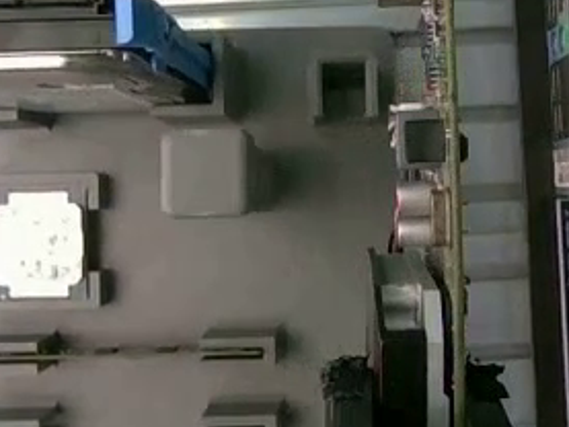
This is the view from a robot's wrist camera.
the gpu located at 424,269 to the square processor located at 44,239 dist (inches) ... 11.3
more remote of the gpu located at 424,269 and the spot at 543,395 ... spot at 543,395
depth to the square processor located at 44,239 (inches) ... 15.7
the spot at 372,134 depth from viewpoint (inches) ... 15.7
the spot at 372,134 distance from the spot at 372,74 (inches) ... 1.8
straight-line distance the spot at 561,95 to the spot at 543,395 (inches) ... 5.7
Euclidean the spot at 136,409–the spot at 241,66 (inches) ... 6.9
the spot at 561,95 range from camera (inches) ... 14.1
